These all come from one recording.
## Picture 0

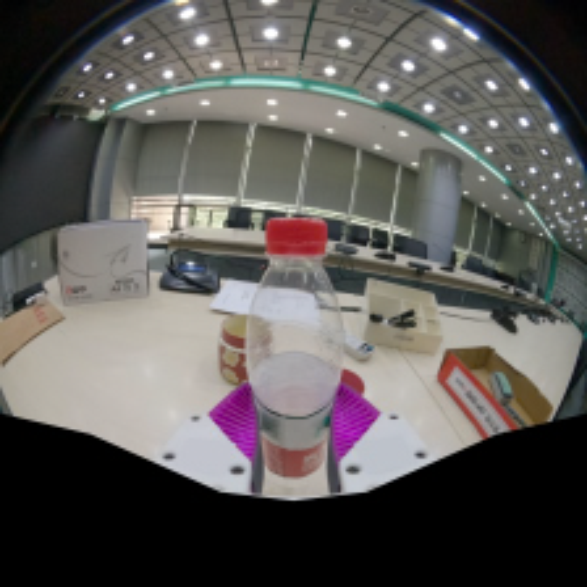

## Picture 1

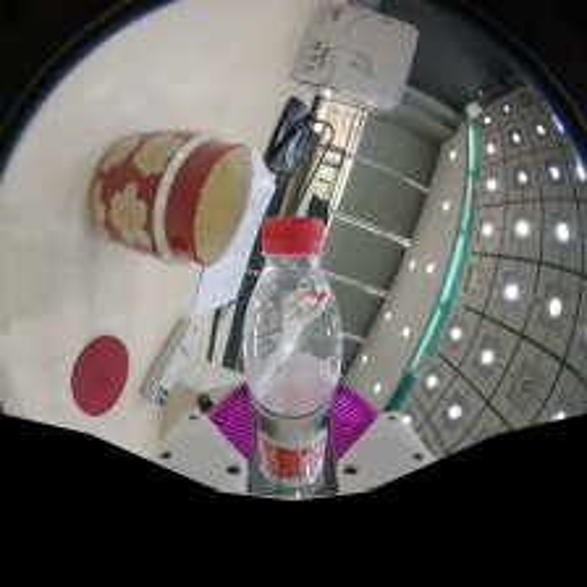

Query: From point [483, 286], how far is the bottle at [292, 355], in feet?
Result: About 9.9 ft.
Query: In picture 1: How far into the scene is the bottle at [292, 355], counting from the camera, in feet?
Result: About 0.3 ft.
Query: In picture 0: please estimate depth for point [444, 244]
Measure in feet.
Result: About 12.3 ft.
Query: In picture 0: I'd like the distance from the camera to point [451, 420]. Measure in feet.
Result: About 0.9 ft.
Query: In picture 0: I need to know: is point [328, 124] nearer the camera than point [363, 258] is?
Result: No.
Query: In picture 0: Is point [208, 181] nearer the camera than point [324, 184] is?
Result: Yes.
